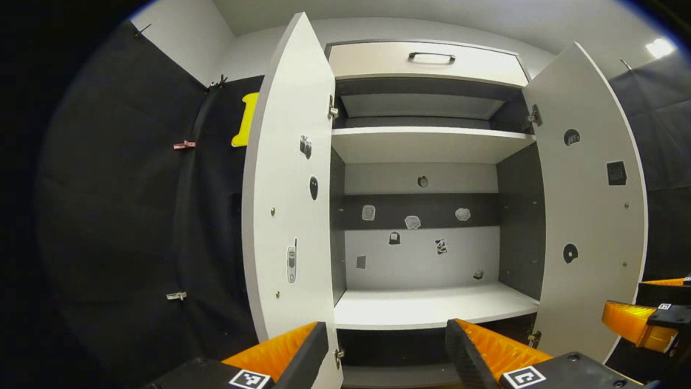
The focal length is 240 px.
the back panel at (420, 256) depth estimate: 679 mm.
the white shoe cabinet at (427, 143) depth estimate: 536 mm.
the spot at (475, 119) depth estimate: 694 mm.
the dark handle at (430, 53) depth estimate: 468 mm.
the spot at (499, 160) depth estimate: 618 mm.
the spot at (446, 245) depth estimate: 671 mm.
